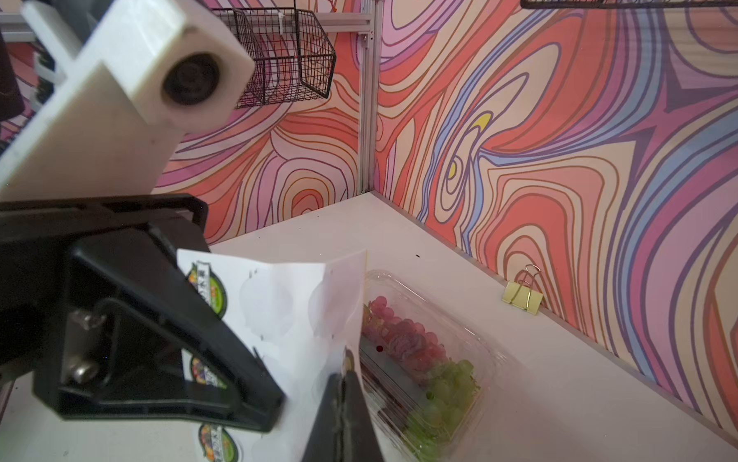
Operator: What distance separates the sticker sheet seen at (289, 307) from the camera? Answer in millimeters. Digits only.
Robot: 86
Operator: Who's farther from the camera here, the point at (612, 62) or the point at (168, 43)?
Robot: point at (612, 62)
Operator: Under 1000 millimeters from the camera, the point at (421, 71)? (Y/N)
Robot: Y
